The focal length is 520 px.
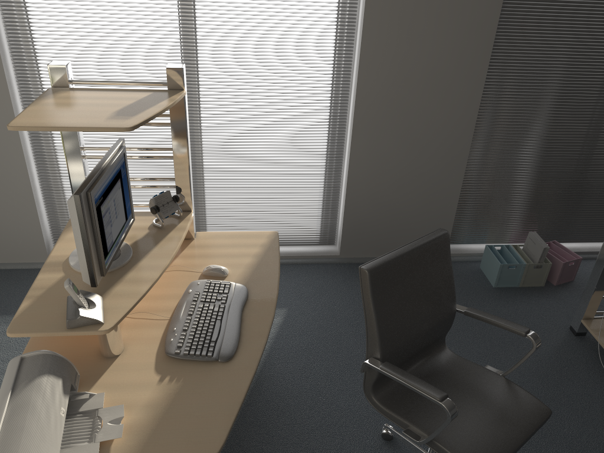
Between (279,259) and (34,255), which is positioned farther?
(34,255)

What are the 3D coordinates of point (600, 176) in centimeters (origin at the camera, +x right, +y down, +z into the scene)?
(213, -36, 373)

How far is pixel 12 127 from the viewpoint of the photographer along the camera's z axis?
5.74 ft

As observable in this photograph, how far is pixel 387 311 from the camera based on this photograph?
1955 millimetres

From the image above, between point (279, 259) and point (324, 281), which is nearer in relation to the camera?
point (279, 259)

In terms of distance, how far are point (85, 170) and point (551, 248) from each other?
3164 millimetres

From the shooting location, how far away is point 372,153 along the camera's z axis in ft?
11.1

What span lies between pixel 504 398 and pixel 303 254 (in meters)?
1.94

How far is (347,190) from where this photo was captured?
351 centimetres

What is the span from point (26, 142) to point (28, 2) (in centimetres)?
82

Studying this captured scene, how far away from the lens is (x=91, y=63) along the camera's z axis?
9.88ft

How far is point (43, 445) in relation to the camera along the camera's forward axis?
55.5 inches

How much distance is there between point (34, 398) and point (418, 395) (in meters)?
1.37

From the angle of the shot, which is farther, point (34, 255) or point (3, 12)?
point (34, 255)

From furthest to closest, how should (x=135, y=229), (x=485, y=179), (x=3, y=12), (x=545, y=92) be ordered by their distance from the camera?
(x=485, y=179)
(x=545, y=92)
(x=3, y=12)
(x=135, y=229)

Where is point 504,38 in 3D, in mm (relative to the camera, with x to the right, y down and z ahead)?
(1226, -1137, 3166)

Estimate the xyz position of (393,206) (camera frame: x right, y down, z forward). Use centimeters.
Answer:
(63, -14, 360)

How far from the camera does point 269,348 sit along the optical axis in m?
2.98

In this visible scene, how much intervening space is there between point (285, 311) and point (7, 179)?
6.24 ft

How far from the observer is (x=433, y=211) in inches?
144

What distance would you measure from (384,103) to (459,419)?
1956 millimetres

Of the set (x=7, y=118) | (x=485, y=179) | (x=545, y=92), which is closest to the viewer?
(x=7, y=118)

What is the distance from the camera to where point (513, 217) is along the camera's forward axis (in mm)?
3831
